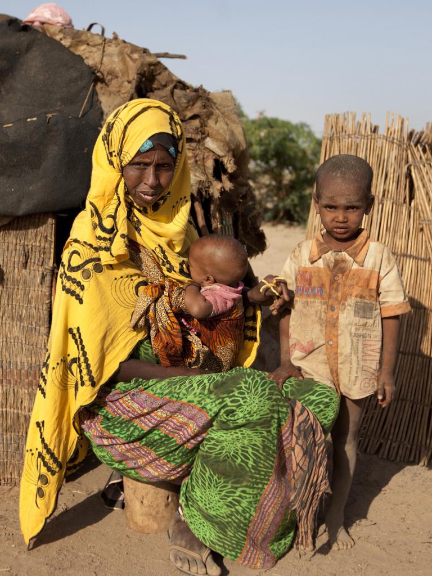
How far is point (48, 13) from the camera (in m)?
3.889
